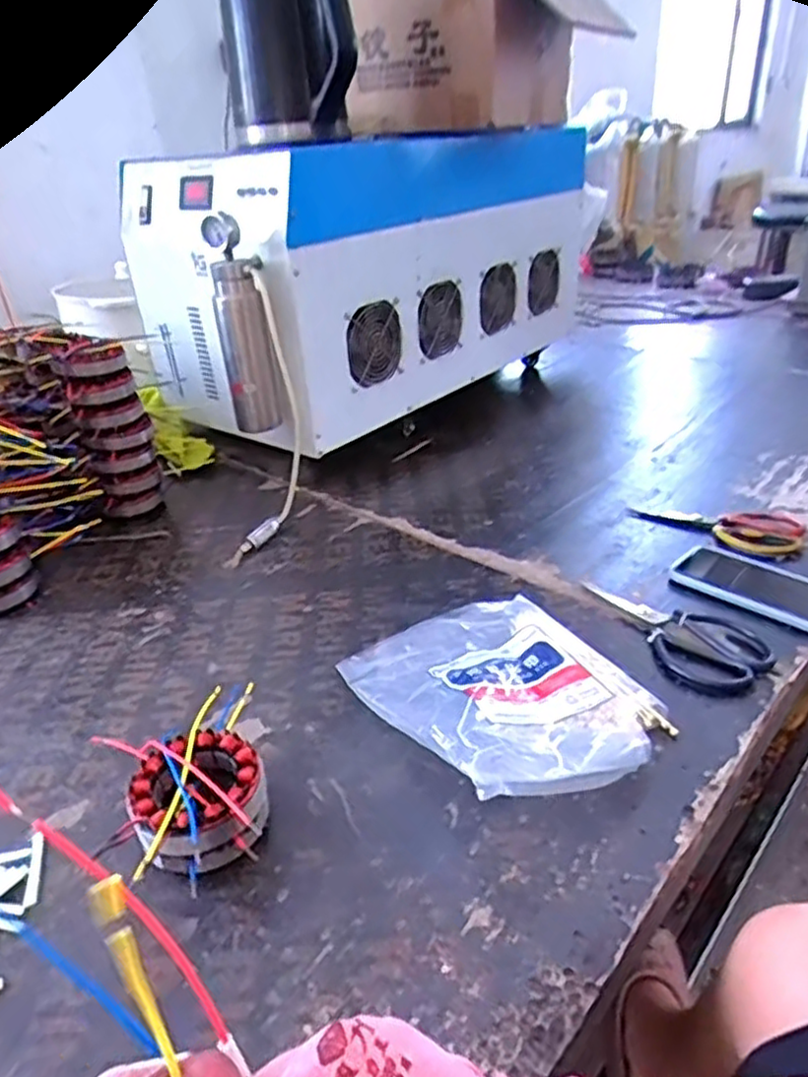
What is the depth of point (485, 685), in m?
0.565
